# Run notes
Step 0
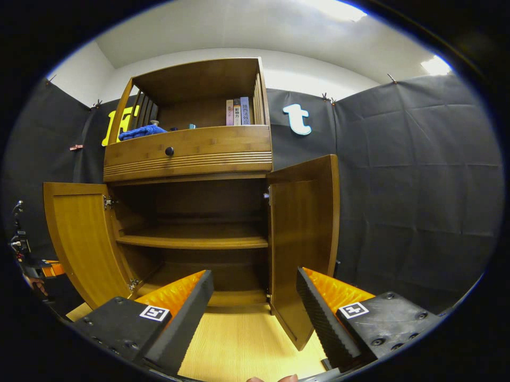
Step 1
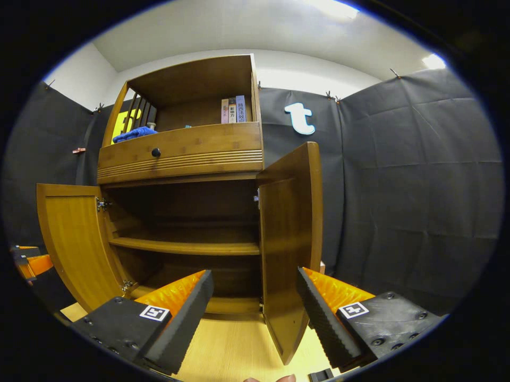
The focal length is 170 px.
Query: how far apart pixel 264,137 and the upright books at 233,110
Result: 28.1cm
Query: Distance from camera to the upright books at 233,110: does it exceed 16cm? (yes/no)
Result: yes
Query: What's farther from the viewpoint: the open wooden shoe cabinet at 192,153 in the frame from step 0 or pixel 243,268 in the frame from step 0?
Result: pixel 243,268 in the frame from step 0
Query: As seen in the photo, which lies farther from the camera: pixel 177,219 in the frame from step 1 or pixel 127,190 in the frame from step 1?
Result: pixel 177,219 in the frame from step 1
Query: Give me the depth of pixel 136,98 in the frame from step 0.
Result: 35.1cm
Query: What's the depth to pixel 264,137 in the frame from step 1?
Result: 65.5cm
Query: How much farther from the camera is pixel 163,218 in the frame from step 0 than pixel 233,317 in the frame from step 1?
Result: 21.2cm
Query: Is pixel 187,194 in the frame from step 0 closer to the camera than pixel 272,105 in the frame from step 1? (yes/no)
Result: yes
